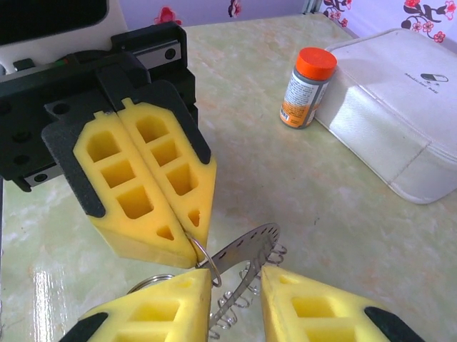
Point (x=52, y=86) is 9 inches above the table.
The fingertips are 8 inches off the table.
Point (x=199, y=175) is 8 inches above the table.
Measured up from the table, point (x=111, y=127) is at 9 inches.
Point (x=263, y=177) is 0 inches above the table.
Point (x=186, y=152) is 8 inches above the table.
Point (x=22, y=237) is 0 inches above the table.
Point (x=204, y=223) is 8 inches above the table.
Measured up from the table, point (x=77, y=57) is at 9 inches.
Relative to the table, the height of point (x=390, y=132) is 3 inches.
